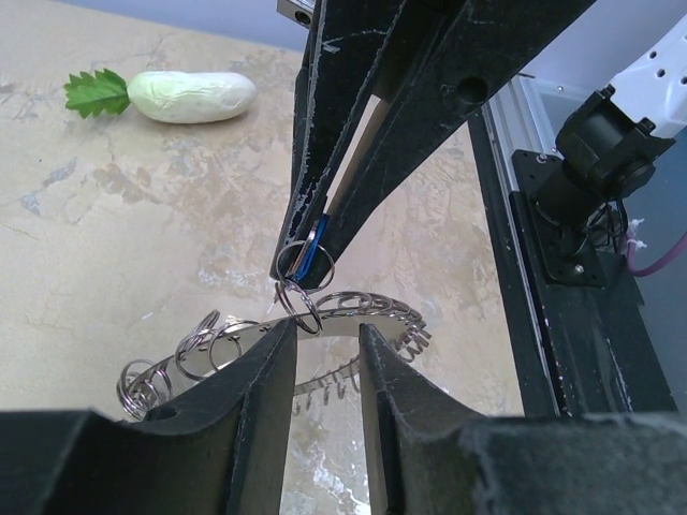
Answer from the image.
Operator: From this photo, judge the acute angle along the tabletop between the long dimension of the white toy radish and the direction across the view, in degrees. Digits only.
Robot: 14
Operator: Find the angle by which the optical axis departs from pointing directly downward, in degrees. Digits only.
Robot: 35
